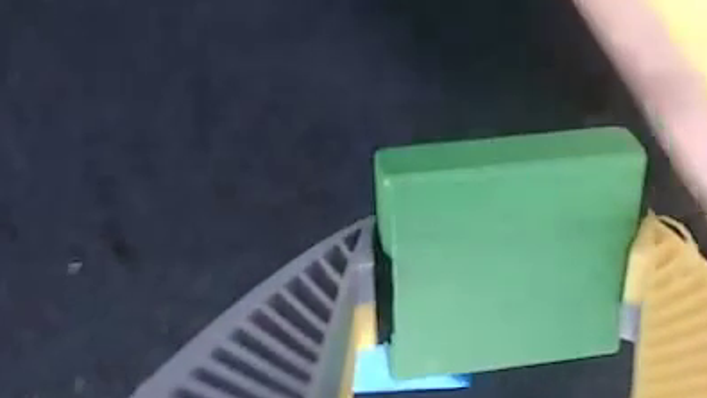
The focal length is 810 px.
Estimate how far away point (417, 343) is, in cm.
12.6
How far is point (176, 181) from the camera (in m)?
0.156
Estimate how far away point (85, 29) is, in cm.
14.3
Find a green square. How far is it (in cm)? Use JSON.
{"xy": [507, 235], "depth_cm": 11.8}
